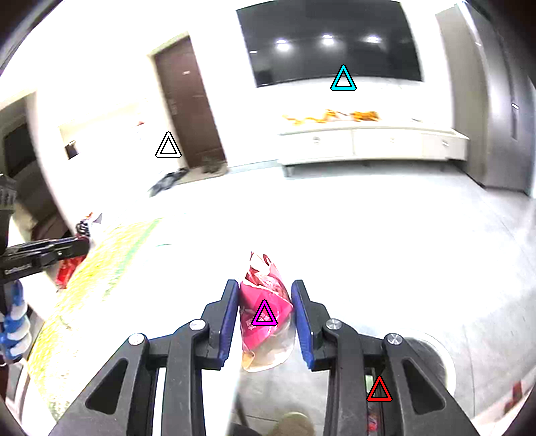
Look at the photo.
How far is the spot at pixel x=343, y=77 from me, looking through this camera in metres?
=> Close to 1.27 m.
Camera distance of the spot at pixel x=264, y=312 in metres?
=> It's 0.10 m away.
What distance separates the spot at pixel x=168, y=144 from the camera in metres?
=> Estimated at 2.49 m.
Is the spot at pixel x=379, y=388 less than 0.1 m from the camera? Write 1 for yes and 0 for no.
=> 1
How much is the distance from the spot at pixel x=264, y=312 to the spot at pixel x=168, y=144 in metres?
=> Approximately 3.04 m.
